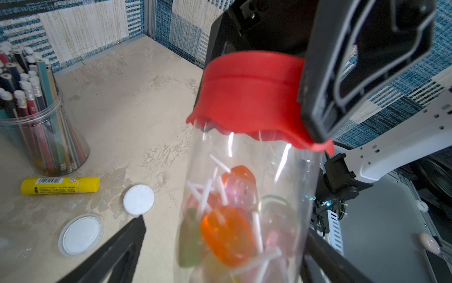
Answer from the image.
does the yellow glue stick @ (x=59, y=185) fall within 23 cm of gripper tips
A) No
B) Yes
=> A)
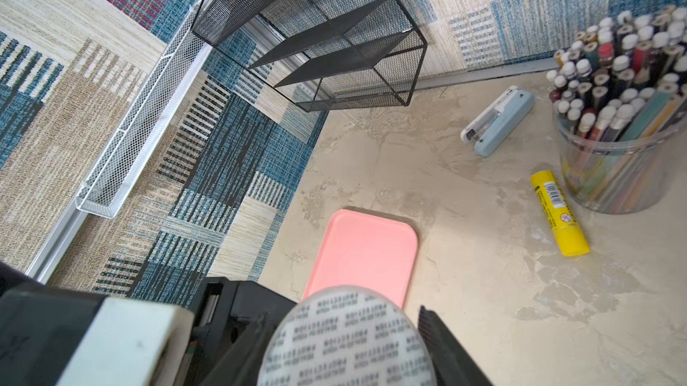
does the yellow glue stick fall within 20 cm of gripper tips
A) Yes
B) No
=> B)
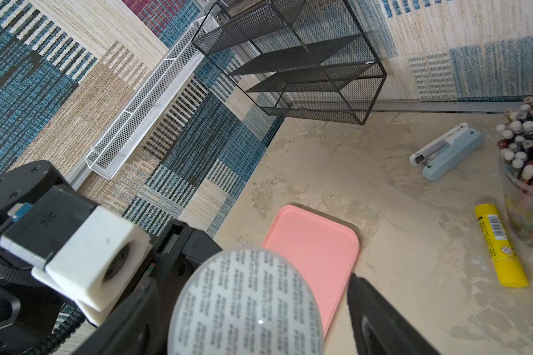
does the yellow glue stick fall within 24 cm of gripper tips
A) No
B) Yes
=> A)
